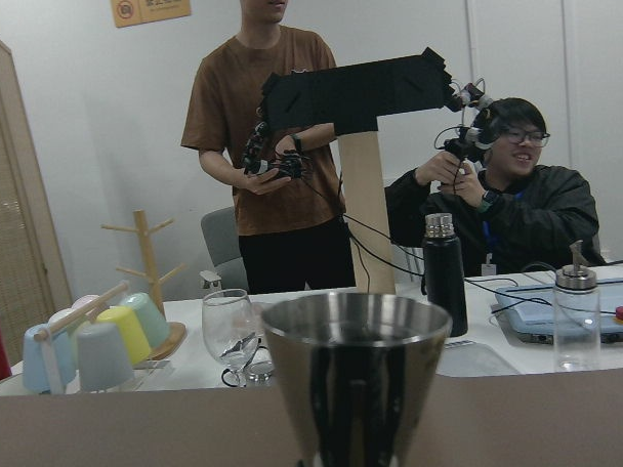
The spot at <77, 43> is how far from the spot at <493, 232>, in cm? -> Taking depth into account, the spot at <493, 232> and the spot at <77, 43> are 231.9 cm apart.
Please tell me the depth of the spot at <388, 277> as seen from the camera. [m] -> In this image, the depth of the spot at <388, 277> is roughly 1.144 m.
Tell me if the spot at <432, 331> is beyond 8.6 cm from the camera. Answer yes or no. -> yes
